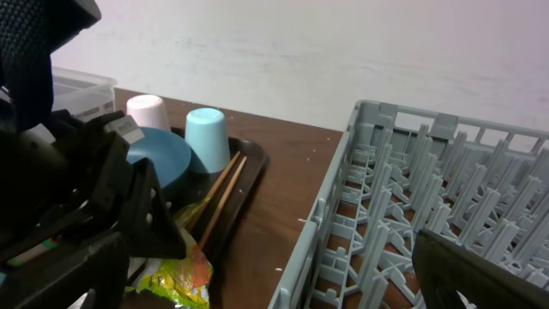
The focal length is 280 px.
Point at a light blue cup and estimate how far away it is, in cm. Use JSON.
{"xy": [207, 137], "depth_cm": 40.7}
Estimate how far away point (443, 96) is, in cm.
52.3
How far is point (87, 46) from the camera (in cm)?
74.4
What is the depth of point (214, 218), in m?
0.337
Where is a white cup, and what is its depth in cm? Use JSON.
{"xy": [146, 106], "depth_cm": 43.9}
